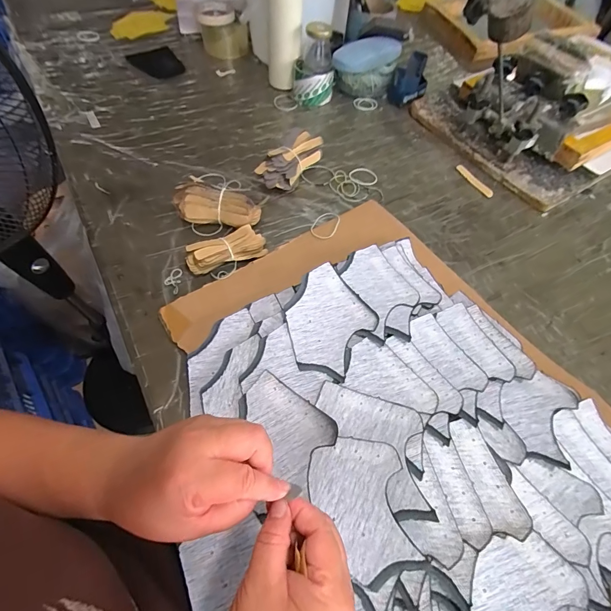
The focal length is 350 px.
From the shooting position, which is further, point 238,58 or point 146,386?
point 238,58

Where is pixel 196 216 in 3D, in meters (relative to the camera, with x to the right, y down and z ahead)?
(-0.157, -0.128, 0.507)

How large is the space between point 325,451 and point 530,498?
194mm

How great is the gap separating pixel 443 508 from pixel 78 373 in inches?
48.69

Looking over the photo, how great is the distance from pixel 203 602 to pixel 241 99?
2.646ft

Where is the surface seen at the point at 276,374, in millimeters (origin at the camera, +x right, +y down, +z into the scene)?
(-32, 76, 387)

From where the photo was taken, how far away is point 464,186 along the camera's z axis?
61.0cm

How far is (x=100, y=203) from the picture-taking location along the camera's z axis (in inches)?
21.08

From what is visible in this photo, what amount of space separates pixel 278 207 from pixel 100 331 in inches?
24.97

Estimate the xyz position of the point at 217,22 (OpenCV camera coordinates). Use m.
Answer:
(-0.190, -0.610, 0.760)

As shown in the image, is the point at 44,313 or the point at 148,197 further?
the point at 44,313

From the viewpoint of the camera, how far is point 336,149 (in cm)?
65.7

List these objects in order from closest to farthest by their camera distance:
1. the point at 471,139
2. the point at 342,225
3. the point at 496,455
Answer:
the point at 496,455 < the point at 342,225 < the point at 471,139

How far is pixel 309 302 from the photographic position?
0.42 meters

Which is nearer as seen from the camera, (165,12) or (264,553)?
(264,553)

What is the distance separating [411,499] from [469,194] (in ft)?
1.63

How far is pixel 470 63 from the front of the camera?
2.763 feet

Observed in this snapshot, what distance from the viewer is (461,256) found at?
0.52 metres

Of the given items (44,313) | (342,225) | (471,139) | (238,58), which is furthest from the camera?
(44,313)

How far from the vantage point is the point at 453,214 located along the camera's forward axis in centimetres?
57.4

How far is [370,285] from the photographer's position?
0.45 meters

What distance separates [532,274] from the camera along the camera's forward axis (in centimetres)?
50.7

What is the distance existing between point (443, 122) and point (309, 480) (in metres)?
0.68
